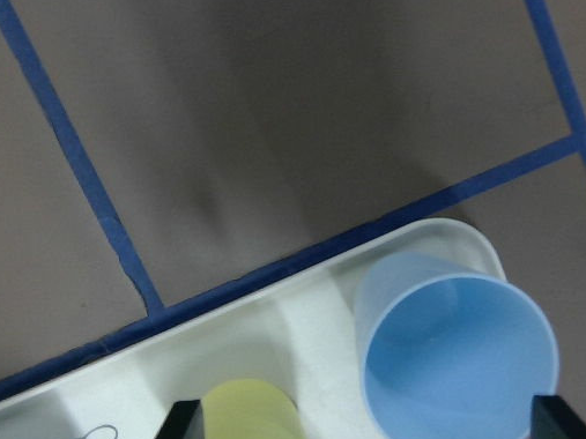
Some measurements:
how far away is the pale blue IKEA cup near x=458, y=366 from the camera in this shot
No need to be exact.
Along the camera's viewing axis, the pale blue IKEA cup near x=458, y=366 is 24 centimeters out.
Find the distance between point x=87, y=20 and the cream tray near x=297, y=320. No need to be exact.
The segment joining point x=87, y=20 and the cream tray near x=297, y=320 has a length of 17 centimeters.
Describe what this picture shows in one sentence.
A light blue cup and a yellow object sit in a white tray on a grey surface marked with dark blue lines, with dark gripper tips at the bottom edge.
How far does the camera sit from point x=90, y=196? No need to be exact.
The distance between the camera and point x=90, y=196 comes out to 26 centimeters.
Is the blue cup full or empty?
It looks empty
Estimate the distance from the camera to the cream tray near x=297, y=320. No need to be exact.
The camera sees the cream tray near x=297, y=320 at a depth of 27 centimeters.
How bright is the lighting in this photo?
The lighting is rather dim, with soft shadows on the surface.
